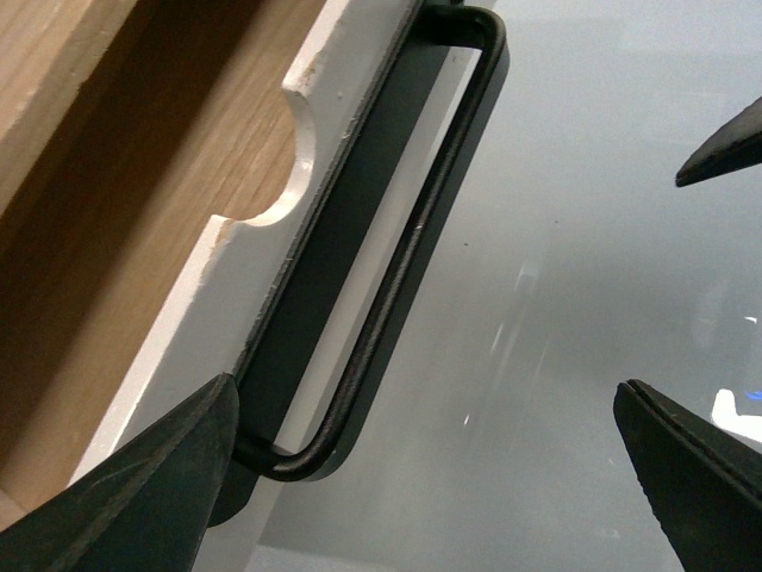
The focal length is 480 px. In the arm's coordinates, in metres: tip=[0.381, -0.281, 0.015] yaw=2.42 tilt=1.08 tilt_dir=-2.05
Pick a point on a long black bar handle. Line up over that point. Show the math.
Long black bar handle: at (464, 26)
Where the gripper would land: (537, 492)
Offset right in the image ≈ 0.019 m (as if seen from straight overhead; perspective puts the point's pixel left of the landing spot)
Offset up in the image ≈ 0.126 m
Image right, in the arm's axes = (cos(yaw), sin(yaw)) = (cos(2.42), sin(2.42)) = (-0.751, 0.661)
Image up, in the arm's axes = (-sin(yaw), cos(yaw)) = (-0.661, -0.751)
Move = offset right × image right + offset up × image up = 0.019 × (-0.751, 0.661) + 0.126 × (-0.661, -0.751) = (-0.098, -0.082) m
New position = tip + move = (0.381, -0.281) + (-0.098, -0.082) = (0.283, -0.363) m
Length of the move = √((-0.098)² + (-0.082)²) = 0.128 m
Lined up to begin with (within 0.02 m)? 0.128 ≥ 0.02, so no
